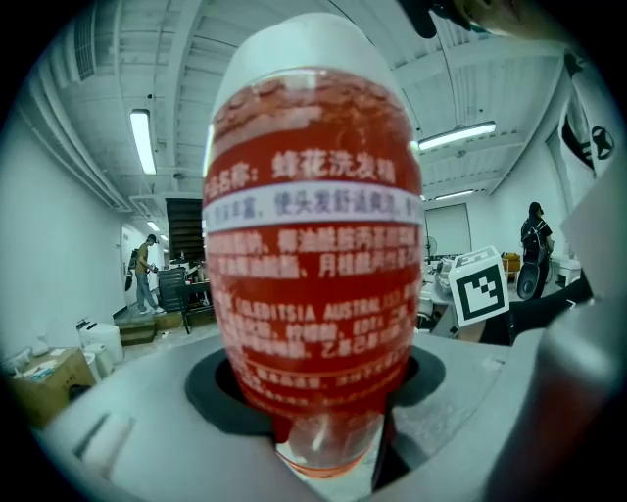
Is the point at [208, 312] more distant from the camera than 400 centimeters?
No.
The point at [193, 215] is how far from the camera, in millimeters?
3026 millimeters.
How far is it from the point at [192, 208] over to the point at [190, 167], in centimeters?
139.5 centimeters.
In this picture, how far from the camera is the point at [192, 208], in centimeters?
290.2 centimeters.
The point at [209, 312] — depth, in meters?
2.482 meters.
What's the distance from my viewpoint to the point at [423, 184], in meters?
3.519 meters.
